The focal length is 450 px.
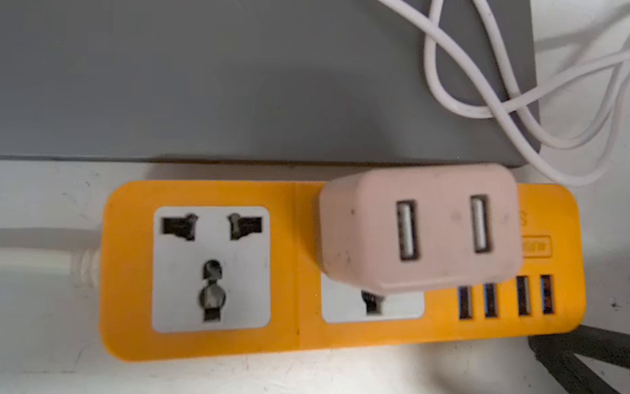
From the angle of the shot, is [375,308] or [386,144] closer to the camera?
[375,308]

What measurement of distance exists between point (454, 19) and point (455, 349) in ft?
0.400

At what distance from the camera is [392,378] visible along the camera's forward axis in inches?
6.74

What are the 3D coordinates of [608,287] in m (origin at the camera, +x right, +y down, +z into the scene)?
(0.126, 0.036, 0.192)

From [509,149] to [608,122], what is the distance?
6.0cm

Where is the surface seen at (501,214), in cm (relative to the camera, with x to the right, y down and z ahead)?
(4.6, 0.4, 11.0)

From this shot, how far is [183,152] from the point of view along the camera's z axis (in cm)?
15.4

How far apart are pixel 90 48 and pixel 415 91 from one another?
115mm

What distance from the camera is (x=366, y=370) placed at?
17.0cm

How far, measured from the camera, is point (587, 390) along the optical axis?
15.0cm

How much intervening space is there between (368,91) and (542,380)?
0.130 meters

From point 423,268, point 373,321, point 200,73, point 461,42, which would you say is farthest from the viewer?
point 461,42

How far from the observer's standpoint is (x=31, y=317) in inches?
5.91

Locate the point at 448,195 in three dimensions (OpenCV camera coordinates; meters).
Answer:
(0.032, 0.000, 0.108)

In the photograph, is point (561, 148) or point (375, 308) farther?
point (561, 148)

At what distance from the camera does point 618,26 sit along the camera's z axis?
0.205 meters

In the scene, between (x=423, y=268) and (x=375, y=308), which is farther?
(x=375, y=308)

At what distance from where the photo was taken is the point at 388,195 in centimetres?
10.6

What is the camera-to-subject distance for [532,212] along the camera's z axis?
0.488ft

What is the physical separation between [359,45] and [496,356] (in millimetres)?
126

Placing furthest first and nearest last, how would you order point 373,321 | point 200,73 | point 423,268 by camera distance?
point 200,73, point 373,321, point 423,268

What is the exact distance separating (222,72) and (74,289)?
8.5 cm

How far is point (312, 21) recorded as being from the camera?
0.166m
